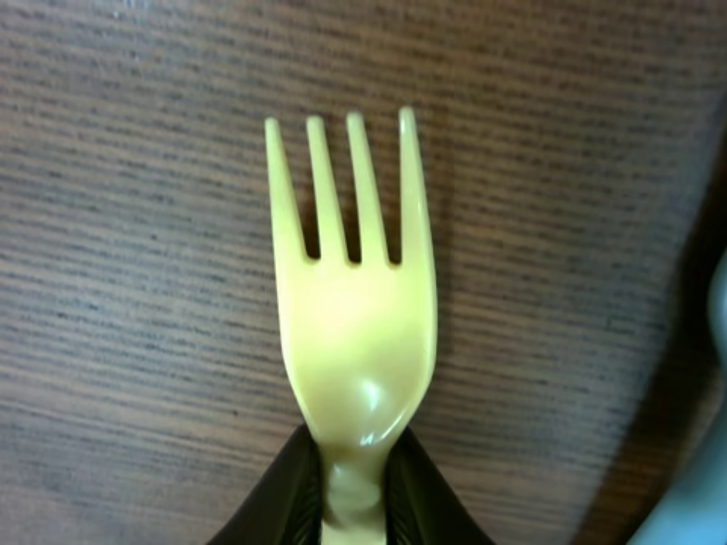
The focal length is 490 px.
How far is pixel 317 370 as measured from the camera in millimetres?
84

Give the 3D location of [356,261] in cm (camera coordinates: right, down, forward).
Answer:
(-0.1, -0.2, 8.1)

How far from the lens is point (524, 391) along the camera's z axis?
0.092 metres

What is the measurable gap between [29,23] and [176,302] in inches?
1.83

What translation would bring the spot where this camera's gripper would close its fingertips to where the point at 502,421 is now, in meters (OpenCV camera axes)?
(0.029, -0.005, 0.000)

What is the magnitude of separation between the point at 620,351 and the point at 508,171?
0.040 meters

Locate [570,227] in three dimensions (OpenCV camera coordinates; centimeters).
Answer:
(3.3, -0.7, 7.8)

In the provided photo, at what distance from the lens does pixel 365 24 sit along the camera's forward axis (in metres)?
0.066

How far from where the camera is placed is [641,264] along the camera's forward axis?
0.080 meters

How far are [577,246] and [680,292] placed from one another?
2.0 centimetres

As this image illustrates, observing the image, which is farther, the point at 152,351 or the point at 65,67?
the point at 152,351

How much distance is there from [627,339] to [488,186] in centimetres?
3.8

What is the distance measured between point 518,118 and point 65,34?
0.065 meters

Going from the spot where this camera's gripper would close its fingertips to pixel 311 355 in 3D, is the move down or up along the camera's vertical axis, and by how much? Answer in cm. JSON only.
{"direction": "up", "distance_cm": 2.0}

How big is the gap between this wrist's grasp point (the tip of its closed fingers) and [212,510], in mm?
40

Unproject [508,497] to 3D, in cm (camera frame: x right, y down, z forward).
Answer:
(3.1, 4.8, 10.4)

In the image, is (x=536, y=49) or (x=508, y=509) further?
(x=508, y=509)

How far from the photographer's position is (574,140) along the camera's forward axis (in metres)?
0.072

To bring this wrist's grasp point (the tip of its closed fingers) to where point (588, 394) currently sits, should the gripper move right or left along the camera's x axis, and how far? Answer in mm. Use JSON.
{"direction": "right", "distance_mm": 44}

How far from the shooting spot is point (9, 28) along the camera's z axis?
0.068 m

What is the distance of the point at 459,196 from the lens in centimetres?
7.6

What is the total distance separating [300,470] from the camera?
0.072m

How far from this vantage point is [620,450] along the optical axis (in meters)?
0.097

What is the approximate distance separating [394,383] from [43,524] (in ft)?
0.313
